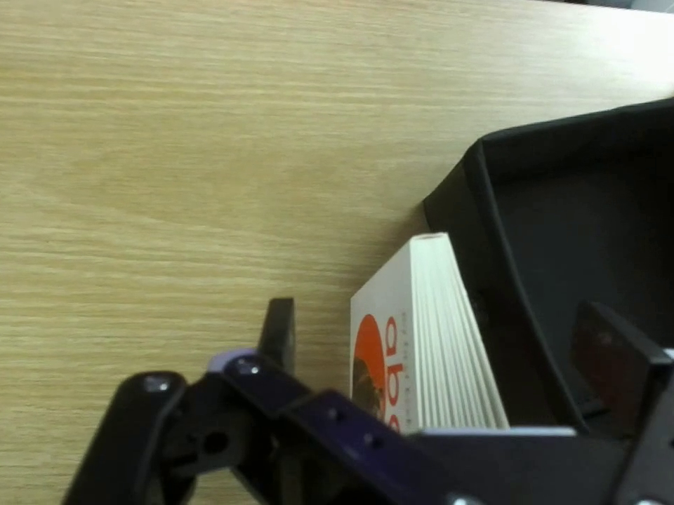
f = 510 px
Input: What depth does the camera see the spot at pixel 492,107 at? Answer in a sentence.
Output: The picture puts the spot at pixel 492,107 at a depth of 311 mm.
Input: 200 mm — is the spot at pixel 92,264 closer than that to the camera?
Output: No
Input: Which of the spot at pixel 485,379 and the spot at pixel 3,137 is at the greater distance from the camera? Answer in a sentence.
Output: Comparing the spot at pixel 3,137 and the spot at pixel 485,379, the more distant object is the spot at pixel 3,137.
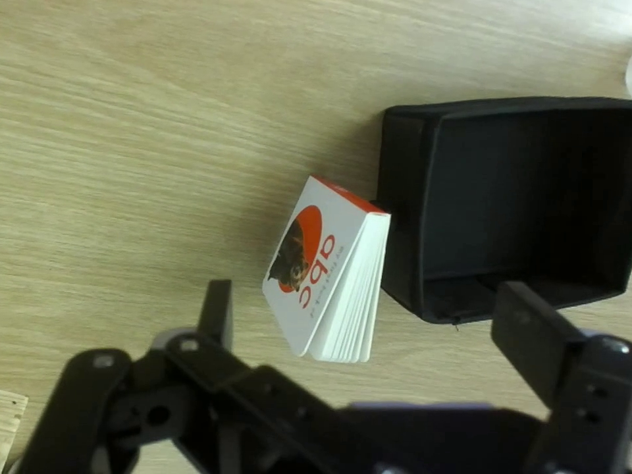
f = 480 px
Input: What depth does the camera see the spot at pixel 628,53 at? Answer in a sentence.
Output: The picture puts the spot at pixel 628,53 at a depth of 391 mm.
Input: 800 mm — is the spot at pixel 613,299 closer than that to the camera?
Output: Yes
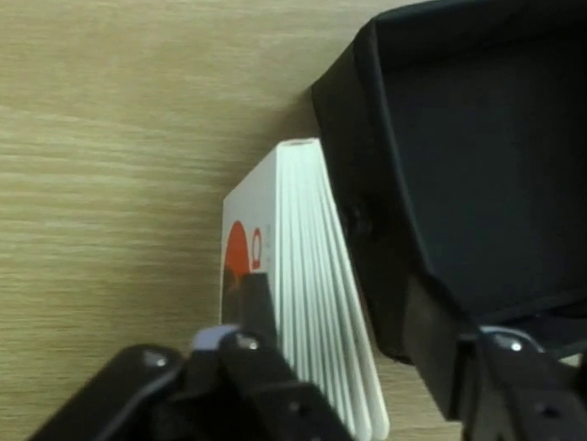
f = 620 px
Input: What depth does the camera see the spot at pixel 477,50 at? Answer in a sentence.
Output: The picture puts the spot at pixel 477,50 at a depth of 309 mm.
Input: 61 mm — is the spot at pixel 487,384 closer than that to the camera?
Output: No
